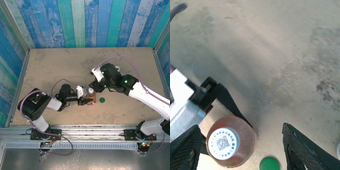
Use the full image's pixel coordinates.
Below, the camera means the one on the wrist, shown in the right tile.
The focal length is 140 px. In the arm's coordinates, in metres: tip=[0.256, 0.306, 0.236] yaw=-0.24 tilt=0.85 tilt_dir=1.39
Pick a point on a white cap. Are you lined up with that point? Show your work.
White cap: pixel (222, 142)
Spot straight below the gripper: (246, 134)
Error right in the image ≈ -0.023 m
Error up in the image ≈ -0.009 m
Image right, in the arm's axes = (cos(yaw), sin(yaw)) = (cos(-0.24), sin(-0.24)) = (0.971, -0.238)
Image up, in the arm's axes = (-sin(yaw), cos(yaw)) = (0.238, 0.971)
Move = error right × image right + error up × image up = -0.023 × (0.971, -0.238) + (-0.009) × (0.238, 0.971) = (-0.024, -0.003) m
Goal = tip + move = (0.256, 0.306) + (-0.024, -0.003) = (0.232, 0.303) m
Length of the move = √((-0.024)² + (-0.003)²) = 0.024 m
Lined up (within 0.02 m)? 0.024 ≥ 0.02, so no
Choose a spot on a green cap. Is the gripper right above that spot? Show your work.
Green cap: pixel (269, 163)
Spot straight below the gripper: (246, 134)
Error right in the image ≈ 0.040 m
Error up in the image ≈ -0.055 m
Image right, in the arm's axes = (cos(yaw), sin(yaw)) = (cos(-0.24), sin(-0.24)) = (0.971, -0.238)
Image up, in the arm's axes = (-sin(yaw), cos(yaw)) = (0.238, 0.971)
Move = error right × image right + error up × image up = 0.040 × (0.971, -0.238) + (-0.055) × (0.238, 0.971) = (0.026, -0.063) m
Goal = tip + move = (0.256, 0.306) + (0.026, -0.063) = (0.282, 0.243) m
Length of the move = √(0.026² + (-0.063)²) = 0.068 m
Lined up (within 0.02 m)? 0.068 ≥ 0.02, so no
